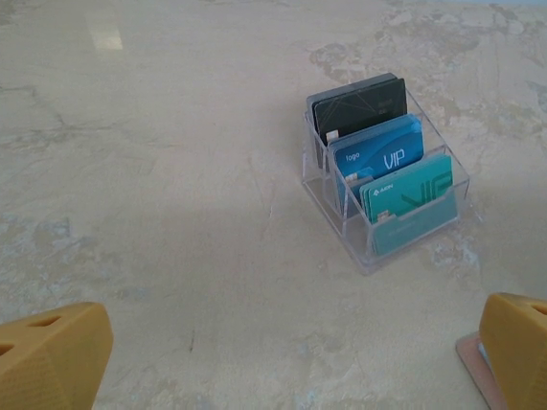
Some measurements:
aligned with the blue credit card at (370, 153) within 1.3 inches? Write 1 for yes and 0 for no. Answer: 0
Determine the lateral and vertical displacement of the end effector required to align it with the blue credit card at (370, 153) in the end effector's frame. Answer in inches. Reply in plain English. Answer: It's 2.4 inches to the right and 1.5 inches down in the gripper's frame.
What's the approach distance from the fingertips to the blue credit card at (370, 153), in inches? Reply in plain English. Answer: I'd say 7.7 inches.
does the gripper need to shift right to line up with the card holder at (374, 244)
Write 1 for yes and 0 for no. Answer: 1
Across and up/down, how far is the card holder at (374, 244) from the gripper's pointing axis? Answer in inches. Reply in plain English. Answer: To line the gripper up with the card holder at (374, 244) in its own frame, it should move 2.4 inches to the right and 3.7 inches down.
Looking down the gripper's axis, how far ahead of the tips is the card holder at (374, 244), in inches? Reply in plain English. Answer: Approx. 6.2 inches.
